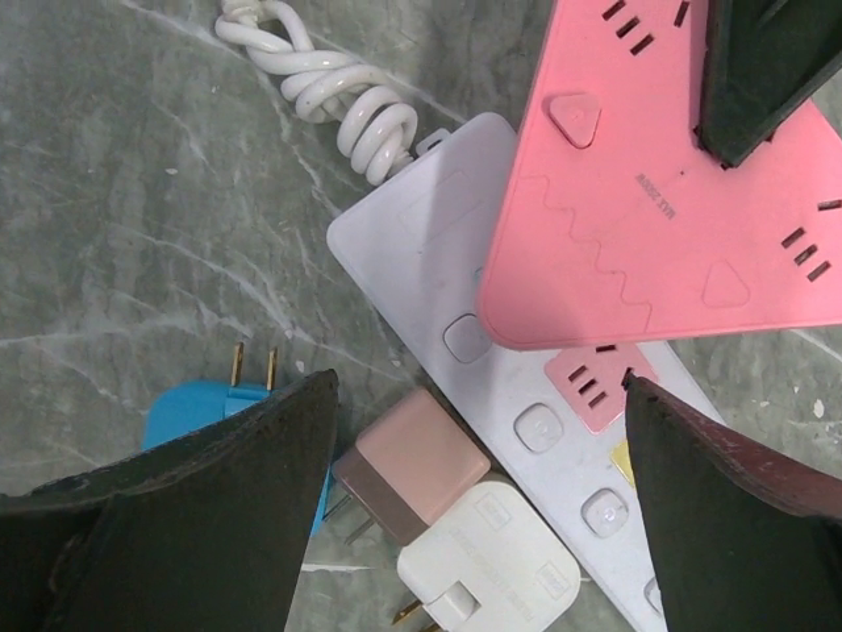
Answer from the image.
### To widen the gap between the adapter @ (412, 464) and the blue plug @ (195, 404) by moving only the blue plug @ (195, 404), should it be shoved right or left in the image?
left

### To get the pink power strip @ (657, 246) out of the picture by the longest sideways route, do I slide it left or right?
left

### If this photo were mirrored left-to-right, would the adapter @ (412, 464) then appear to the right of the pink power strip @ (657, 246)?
yes

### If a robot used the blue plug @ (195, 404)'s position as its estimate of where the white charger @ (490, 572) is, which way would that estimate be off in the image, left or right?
left

